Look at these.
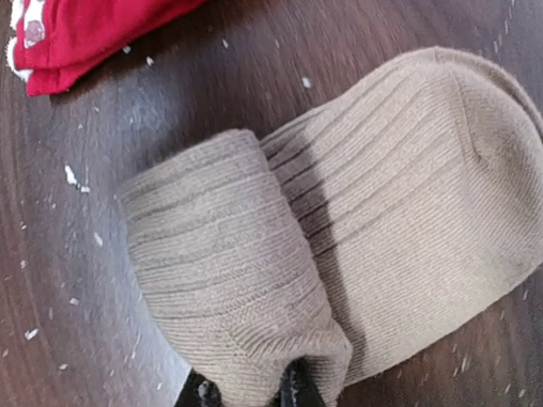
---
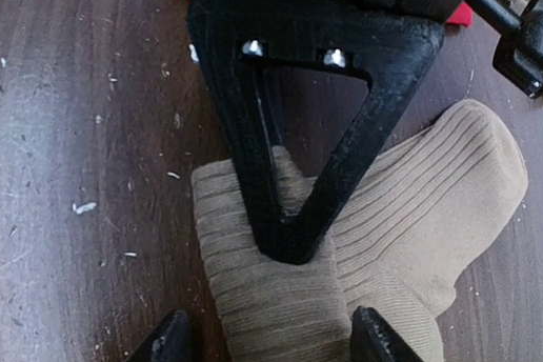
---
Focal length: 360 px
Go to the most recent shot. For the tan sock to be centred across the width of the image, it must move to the left.
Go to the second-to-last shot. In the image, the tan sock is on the right.
